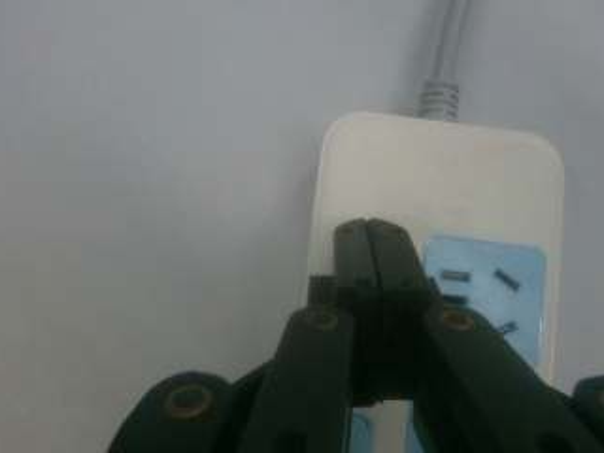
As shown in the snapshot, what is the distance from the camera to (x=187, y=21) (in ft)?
0.496

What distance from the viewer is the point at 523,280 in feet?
0.357

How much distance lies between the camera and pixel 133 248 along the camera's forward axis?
0.144m

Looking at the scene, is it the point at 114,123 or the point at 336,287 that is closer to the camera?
the point at 336,287

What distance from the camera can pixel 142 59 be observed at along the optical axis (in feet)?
0.493

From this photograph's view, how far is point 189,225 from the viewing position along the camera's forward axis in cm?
14.4

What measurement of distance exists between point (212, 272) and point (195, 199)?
0.086ft

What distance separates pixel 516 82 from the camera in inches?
5.70

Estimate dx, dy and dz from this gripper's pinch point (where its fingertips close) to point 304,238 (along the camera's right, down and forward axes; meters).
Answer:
(-0.015, -0.002, 0.031)

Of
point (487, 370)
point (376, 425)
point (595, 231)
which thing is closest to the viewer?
point (487, 370)

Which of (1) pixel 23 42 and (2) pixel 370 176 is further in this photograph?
(1) pixel 23 42

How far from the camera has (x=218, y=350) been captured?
0.140 meters

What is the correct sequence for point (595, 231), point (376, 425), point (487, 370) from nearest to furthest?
point (487, 370), point (376, 425), point (595, 231)

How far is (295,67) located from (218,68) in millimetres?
28

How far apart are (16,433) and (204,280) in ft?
0.255

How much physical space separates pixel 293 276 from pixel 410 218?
48 mm

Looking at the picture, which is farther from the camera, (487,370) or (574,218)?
(574,218)

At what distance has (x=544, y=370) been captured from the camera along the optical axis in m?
0.106

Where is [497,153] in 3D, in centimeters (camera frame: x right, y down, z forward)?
(5.6, -2.1, 11.4)

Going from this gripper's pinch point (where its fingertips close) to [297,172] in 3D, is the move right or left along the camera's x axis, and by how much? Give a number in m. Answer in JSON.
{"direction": "left", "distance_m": 0.018}

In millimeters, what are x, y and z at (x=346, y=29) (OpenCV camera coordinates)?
(16, -72, 149)

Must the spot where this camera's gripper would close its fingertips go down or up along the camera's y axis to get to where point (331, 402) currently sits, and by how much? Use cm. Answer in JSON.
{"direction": "down", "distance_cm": 1.6}

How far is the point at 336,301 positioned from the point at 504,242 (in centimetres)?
6.2

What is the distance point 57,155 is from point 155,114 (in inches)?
1.44

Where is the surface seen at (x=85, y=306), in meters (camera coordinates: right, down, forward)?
(-0.072, 0.027, 0.143)

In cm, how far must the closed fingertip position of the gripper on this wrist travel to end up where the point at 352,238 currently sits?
2.5

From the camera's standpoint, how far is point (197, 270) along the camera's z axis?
5.61 inches
